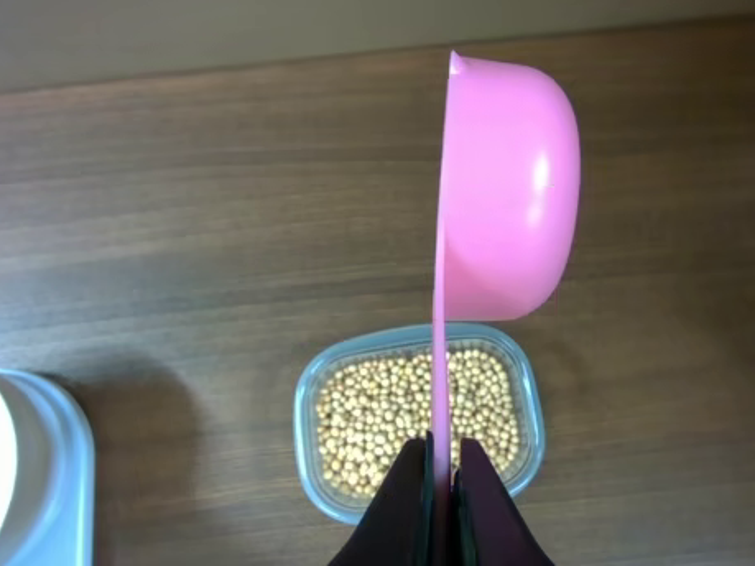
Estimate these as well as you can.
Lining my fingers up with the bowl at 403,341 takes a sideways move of 1 in left.
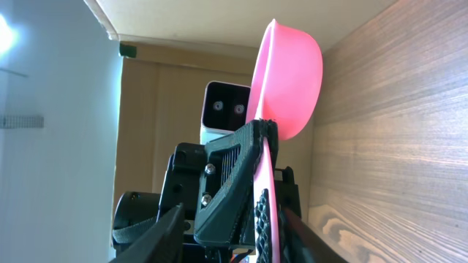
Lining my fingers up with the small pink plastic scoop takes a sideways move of 1 in right.
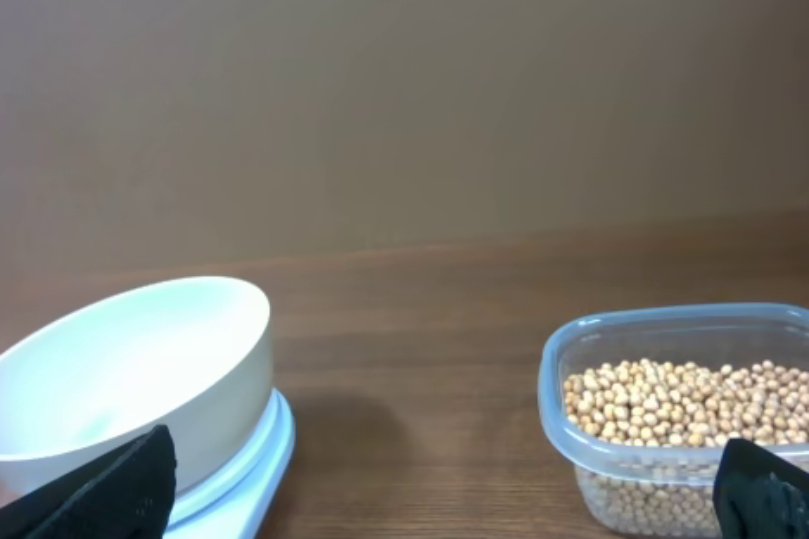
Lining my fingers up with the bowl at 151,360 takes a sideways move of 8 in left.
